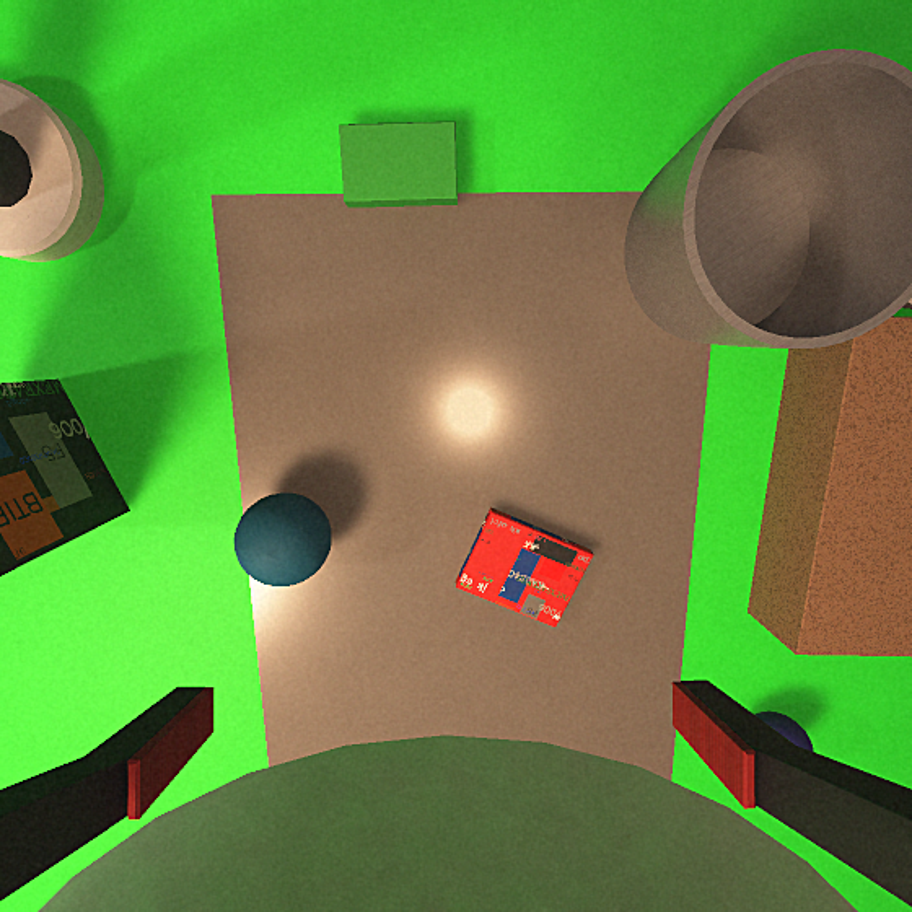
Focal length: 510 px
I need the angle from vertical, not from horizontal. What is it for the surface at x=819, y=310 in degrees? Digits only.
2
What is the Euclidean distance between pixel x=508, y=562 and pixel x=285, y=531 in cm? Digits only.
14.2
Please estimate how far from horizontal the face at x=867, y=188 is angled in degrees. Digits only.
88
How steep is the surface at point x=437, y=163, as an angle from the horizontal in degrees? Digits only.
0
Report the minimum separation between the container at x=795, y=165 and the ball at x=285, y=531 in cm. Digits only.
22.9
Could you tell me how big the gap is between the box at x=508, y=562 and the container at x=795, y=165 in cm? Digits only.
14.6
